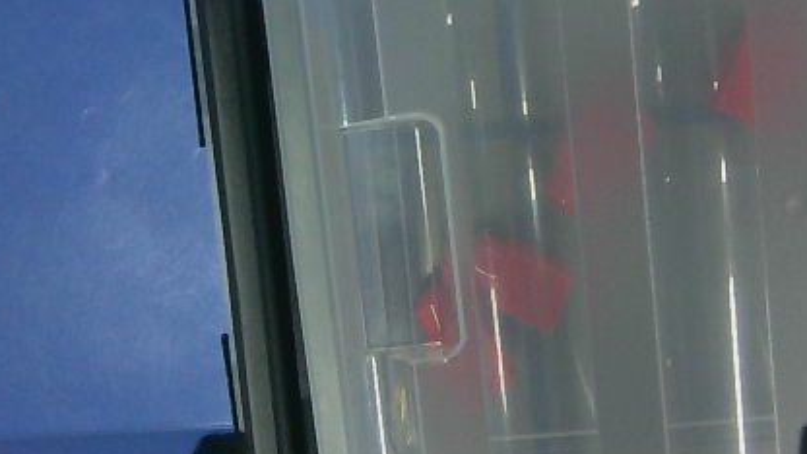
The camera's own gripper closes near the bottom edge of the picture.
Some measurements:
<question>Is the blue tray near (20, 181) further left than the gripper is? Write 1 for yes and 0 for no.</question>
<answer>1</answer>
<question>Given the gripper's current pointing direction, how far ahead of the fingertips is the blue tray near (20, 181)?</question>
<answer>31.8 centimetres.</answer>
